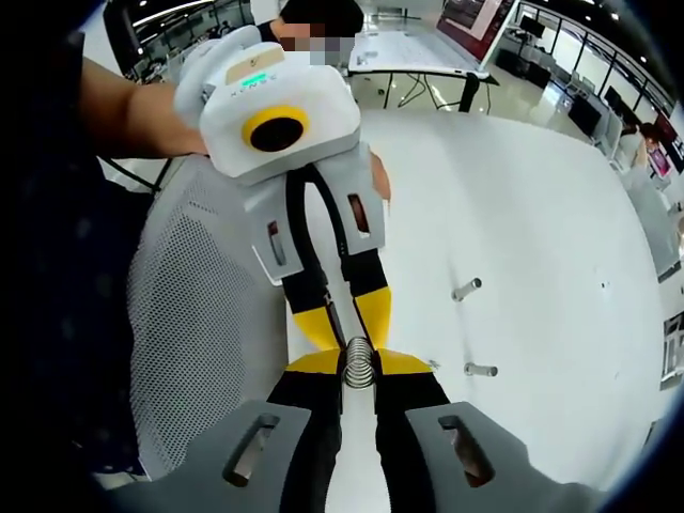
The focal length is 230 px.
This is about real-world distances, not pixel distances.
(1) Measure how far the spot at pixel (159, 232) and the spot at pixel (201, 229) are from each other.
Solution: Just about 5.1 cm.
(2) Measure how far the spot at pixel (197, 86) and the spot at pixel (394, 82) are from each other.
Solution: Just about 265.5 cm.
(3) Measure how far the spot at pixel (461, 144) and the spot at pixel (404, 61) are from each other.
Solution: Just about 20.2 cm.
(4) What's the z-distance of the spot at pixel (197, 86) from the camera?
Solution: Around 6.4 cm.
